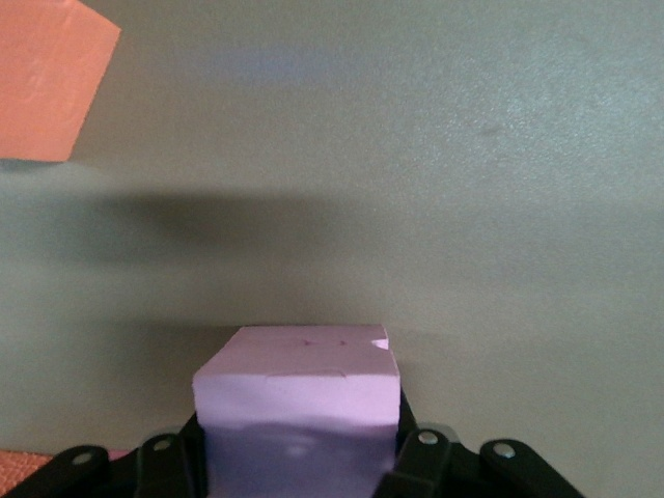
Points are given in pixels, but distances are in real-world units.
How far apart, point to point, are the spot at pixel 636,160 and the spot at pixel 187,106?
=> 179 millimeters
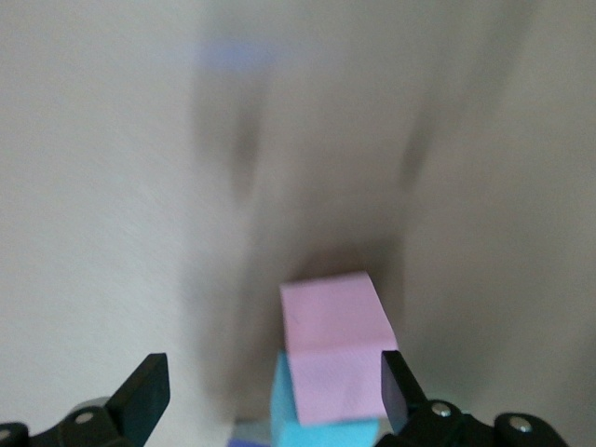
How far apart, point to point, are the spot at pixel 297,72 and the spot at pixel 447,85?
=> 82 millimeters
